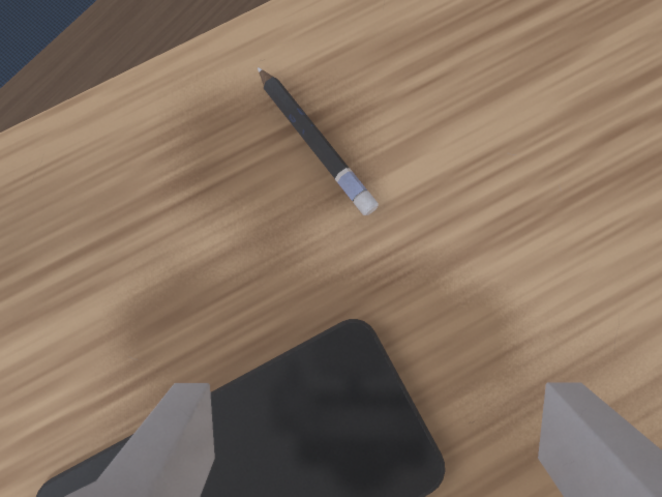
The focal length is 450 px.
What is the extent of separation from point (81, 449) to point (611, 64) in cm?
31.2

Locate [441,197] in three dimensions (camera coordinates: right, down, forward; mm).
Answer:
(53, -25, 216)

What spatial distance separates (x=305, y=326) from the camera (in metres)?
0.205

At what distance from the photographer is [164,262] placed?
0.215m

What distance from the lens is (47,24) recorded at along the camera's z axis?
4.139 ft

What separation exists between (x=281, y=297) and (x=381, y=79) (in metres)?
0.122

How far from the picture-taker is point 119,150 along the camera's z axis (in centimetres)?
22.8

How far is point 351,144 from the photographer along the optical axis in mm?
224

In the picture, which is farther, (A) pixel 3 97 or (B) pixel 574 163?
(A) pixel 3 97

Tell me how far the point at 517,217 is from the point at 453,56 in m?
0.091

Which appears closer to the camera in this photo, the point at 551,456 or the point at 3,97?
the point at 551,456

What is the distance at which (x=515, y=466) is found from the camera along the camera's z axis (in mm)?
189

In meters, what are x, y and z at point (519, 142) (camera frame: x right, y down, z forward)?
(0.093, -0.052, 0.221)

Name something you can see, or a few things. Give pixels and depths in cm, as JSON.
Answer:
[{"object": "pencil", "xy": [319, 144], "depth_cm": 21.6}, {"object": "phone", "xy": [309, 428], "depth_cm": 18.8}]

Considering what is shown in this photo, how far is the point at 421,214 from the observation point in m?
0.215

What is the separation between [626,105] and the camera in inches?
8.78

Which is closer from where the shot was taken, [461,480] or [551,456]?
[551,456]

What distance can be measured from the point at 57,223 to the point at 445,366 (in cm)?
19.7
